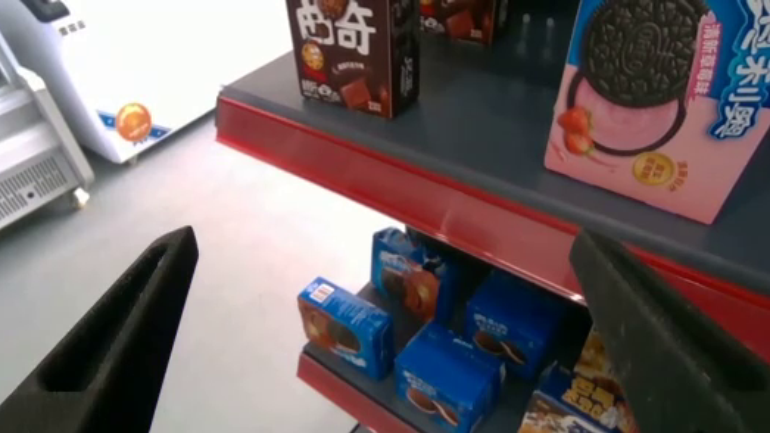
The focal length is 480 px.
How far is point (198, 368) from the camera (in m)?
1.299
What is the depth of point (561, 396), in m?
0.471
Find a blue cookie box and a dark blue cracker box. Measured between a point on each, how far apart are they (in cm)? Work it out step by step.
Blue cookie box: pixel (514, 311), depth ≈ 62.5 cm
Dark blue cracker box: pixel (348, 326), depth ≈ 63.0 cm
Offset in the image plane ≈ 21.7 cm
Depth offset = 63.0 − 62.5 = 0.5 cm
Straight-line distance = √(offset in the image plane² + depth offset²) = √(21.7² + 0.5²) = 21.7 cm
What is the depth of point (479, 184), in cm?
30.8
